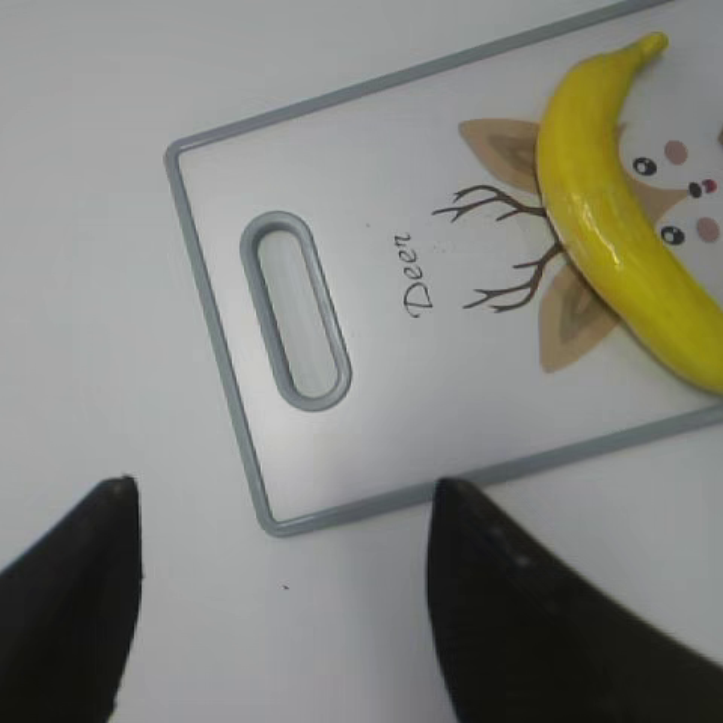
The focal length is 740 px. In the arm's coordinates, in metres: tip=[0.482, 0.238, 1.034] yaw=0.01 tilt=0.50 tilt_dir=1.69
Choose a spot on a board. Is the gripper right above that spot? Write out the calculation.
Board: pixel (235, 302)
Spot straight below the gripper: (305, 472)
Offset right in the picture ≈ -0.038 m
Offset up in the picture ≈ 0.090 m
Picture right, in the arm's axes = (cos(yaw), sin(yaw)) = (cos(0.01), sin(0.01)) = (1.000, 0.010)
Picture up, in the arm's axes = (-sin(yaw), cos(yaw)) = (-0.010, 1.000)
Move = offset right × picture right + offset up × picture up = -0.038 × (1.000, 0.010) + 0.090 × (-0.010, 1.000) = (-0.039, 0.090) m
Target = tip + move = (0.482, 0.238) + (-0.039, 0.090) = (0.443, 0.328) m
Distance to move = √((-0.039)² + 0.090²) = 0.098 m
Lined up (within 0.02 m)? 0.098 ≥ 0.02, so no
